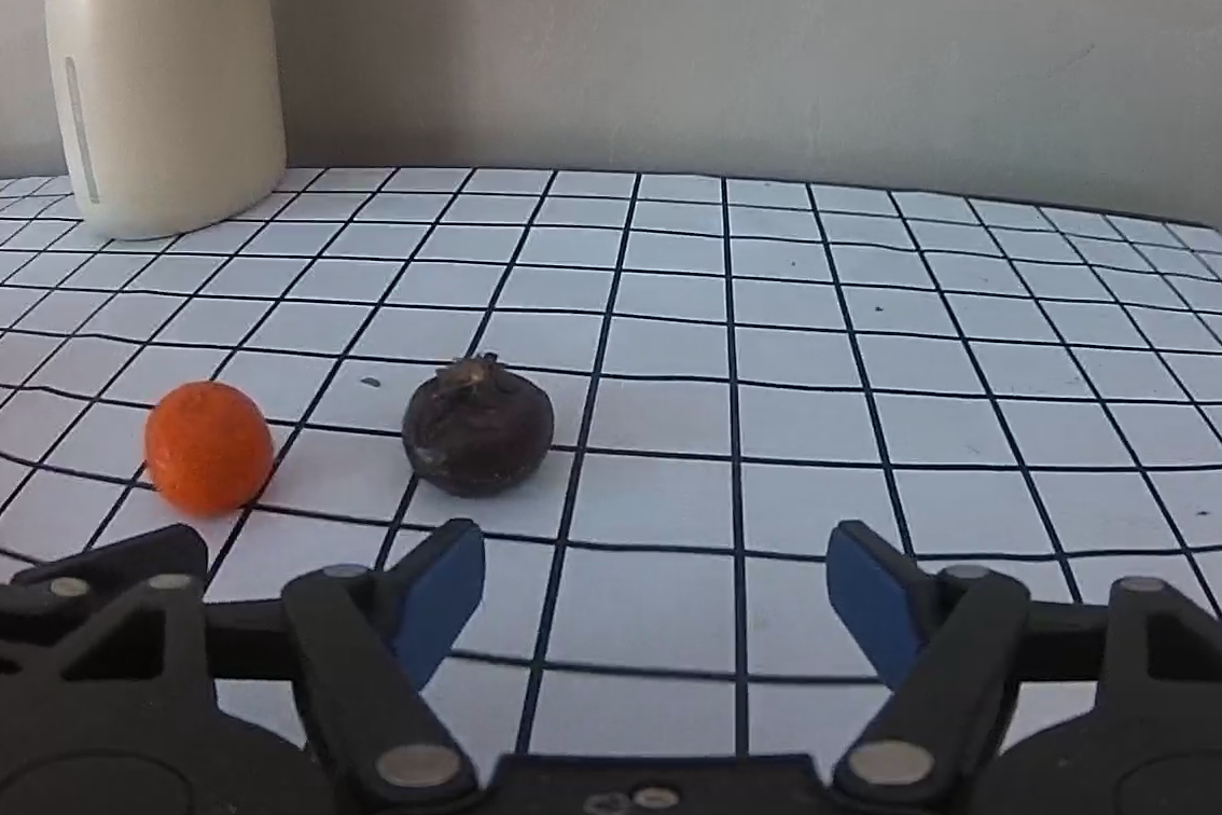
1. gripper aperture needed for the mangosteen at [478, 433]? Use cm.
approx. 4.3 cm
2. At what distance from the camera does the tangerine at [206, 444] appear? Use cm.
approx. 20.0 cm
